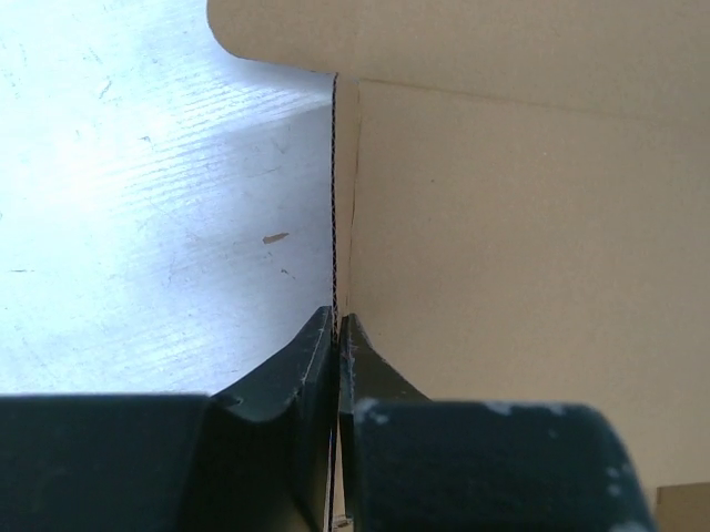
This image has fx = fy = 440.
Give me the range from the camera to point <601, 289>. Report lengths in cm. Maybe 21.8cm.
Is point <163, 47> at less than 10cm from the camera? No.
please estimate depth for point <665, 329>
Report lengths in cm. 22.6cm or so.
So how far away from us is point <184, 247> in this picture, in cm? It's 20.0cm away.
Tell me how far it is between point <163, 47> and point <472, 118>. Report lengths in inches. Best guess: 5.3in.
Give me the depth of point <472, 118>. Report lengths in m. Point <472, 118> sits about 0.193m away.
